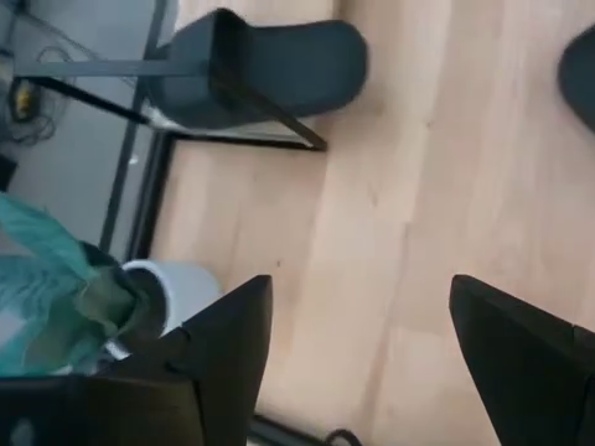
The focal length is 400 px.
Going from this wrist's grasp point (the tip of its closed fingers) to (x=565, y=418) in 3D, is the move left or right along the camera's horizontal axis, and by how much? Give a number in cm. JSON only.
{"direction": "right", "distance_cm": 2.4}

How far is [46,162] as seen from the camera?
2066mm

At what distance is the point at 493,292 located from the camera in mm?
89

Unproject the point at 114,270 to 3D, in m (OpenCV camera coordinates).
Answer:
(-0.154, 0.040, 0.350)

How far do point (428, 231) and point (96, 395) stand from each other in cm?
34.1

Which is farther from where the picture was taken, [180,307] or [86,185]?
[86,185]

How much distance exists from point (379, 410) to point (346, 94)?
0.274m

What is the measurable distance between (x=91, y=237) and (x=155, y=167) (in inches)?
61.10

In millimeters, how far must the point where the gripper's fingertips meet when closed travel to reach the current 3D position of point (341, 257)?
279

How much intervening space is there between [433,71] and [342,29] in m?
0.099

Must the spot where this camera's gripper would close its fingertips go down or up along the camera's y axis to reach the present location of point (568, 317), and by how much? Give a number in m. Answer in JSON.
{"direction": "down", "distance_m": 0.053}

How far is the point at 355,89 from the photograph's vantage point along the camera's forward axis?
330 mm

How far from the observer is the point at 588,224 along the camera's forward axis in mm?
294

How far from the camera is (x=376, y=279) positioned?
1.203 feet

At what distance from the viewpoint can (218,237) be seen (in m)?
0.457

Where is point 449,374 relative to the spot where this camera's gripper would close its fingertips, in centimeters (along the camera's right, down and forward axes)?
(10.9, 10.8, 21.7)

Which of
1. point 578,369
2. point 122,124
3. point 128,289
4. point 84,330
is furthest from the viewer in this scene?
point 122,124

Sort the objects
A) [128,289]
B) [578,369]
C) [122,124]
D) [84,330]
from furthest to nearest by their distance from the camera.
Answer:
[122,124] > [128,289] > [84,330] > [578,369]

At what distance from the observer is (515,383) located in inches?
2.89

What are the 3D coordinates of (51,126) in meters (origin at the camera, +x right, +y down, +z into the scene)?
(-1.221, -0.478, 2.088)

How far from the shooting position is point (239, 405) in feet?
0.263

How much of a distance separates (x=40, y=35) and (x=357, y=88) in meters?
2.515

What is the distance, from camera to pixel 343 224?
1.276ft

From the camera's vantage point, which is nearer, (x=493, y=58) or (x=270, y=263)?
(x=493, y=58)

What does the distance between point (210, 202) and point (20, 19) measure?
2.577m

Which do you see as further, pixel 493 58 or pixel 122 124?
pixel 122 124

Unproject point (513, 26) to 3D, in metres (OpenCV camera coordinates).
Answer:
(0.193, -0.175, 0.342)
